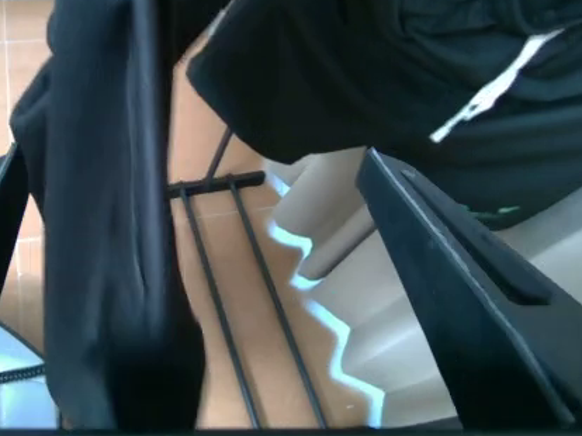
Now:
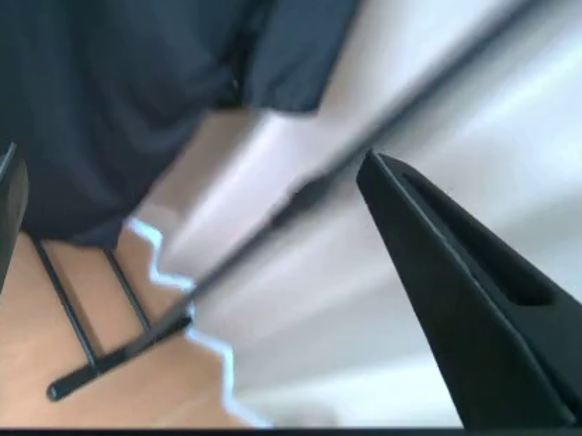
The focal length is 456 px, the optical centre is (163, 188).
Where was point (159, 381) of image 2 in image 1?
out of view
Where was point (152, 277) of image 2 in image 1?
[332, 375]
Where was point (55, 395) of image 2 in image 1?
out of view
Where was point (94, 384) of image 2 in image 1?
out of view
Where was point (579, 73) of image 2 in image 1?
out of view
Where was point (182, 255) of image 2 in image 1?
[374, 362]
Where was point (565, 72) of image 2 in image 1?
out of view
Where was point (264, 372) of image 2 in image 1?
out of view
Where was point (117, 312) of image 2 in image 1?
[291, 405]
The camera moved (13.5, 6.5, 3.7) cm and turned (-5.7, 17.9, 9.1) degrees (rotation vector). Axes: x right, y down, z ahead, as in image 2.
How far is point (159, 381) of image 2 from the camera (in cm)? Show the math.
Match in image 1: out of view, so can't triangulate
Depth ≈ 107.6 cm
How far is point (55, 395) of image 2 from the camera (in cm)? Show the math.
Match in image 1: out of view, so can't triangulate
Depth ≈ 98.7 cm
